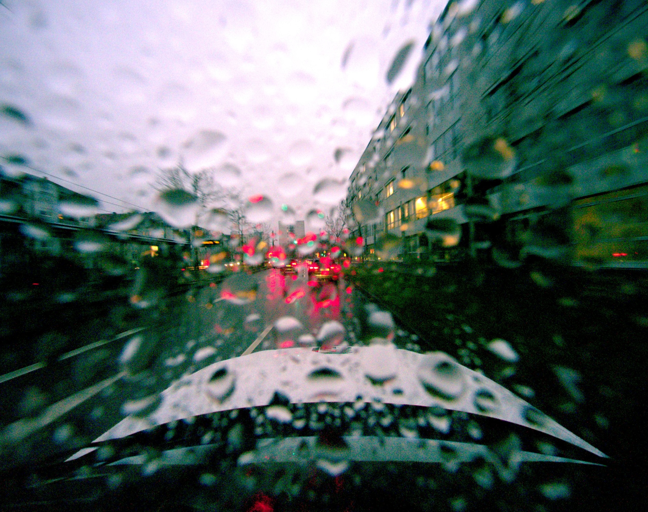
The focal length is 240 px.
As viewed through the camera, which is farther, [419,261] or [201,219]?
[419,261]

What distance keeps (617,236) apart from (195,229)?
21.4 metres

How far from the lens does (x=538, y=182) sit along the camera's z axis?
37.1ft

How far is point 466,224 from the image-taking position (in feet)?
58.3

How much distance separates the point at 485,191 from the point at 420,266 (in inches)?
362

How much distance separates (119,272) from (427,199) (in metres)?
21.2

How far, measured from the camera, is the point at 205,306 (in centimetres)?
825

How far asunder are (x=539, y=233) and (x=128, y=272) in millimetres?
17920

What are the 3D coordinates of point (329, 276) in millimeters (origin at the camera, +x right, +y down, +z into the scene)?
(44, 1178, 13407)

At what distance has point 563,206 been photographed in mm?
10236

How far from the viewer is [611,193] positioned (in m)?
10.5

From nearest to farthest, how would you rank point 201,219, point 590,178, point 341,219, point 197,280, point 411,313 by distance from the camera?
1. point 411,313
2. point 590,178
3. point 197,280
4. point 201,219
5. point 341,219

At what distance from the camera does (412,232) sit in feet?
80.4

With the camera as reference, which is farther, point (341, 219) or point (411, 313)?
point (341, 219)

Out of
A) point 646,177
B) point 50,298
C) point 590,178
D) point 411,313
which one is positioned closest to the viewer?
point 411,313

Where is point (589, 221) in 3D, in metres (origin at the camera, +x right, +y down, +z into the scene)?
(11.35, -1.42, 10.54)

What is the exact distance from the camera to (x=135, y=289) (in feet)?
32.4

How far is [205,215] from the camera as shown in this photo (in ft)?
56.9

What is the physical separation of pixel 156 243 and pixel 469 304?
1543cm

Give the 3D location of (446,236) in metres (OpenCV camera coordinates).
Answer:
(13.09, -1.96, 27.01)

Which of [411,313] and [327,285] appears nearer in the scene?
[411,313]

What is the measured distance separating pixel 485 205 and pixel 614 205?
5.11 metres

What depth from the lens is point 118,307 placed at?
7.81 meters
